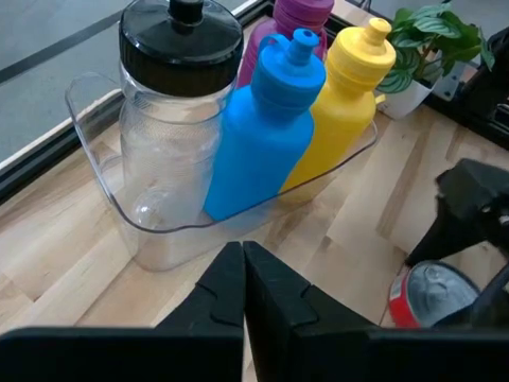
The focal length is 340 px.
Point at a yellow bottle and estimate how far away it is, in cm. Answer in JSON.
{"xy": [361, 56], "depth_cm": 24.6}
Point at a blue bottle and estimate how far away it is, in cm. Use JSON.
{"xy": [266, 123], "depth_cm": 24.5}
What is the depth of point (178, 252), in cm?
30.2
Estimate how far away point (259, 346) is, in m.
0.082
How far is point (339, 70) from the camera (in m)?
0.258
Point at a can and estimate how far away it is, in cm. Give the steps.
Pixel: (434, 291)
Edge pixels: (390, 313), (462, 273)
Span in the image = √((462 - 390)² + (313 - 273)²) = 82 px
True span ≈ 8.0 cm
Depth = focal length · true span / span in the image = 340 · 8.0 / 82 = 33.2 cm
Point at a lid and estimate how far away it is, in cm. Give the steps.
Pixel: (179, 33)
Edge pixels: (120, 48), (242, 48)
Span in the image = 242 - 120 = 122 px
True span ≈ 6.3 cm
Depth = focal length · true span / span in the image = 340 · 6.3 / 122 = 17.6 cm
